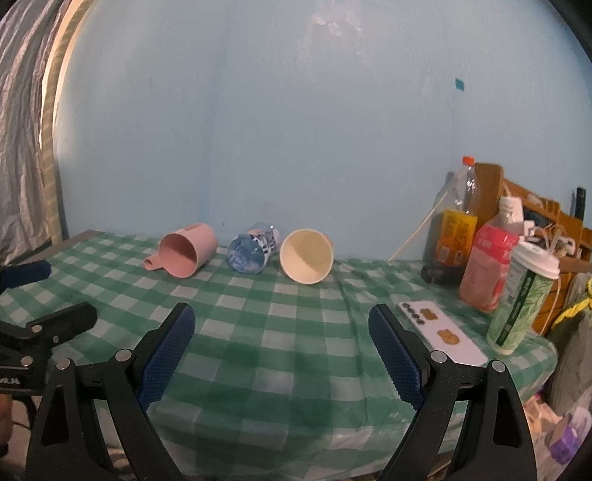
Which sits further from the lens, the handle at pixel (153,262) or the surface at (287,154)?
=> The surface at (287,154)
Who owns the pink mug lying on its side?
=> Can't tell from the photo.
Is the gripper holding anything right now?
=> No, its jaws are open and nothing is between them.
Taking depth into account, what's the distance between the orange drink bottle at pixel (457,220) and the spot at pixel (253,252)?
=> Around 412mm
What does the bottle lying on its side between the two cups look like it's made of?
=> It looks like it's made of clear plastic.
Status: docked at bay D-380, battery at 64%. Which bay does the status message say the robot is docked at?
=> It says the robot is docked at bay D-380.
